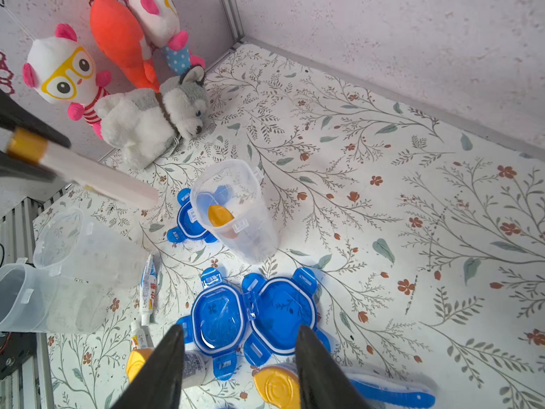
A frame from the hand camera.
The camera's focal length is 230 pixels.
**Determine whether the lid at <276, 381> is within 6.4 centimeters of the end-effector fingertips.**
no

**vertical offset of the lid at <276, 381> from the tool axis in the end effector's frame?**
down 10.4 centimeters

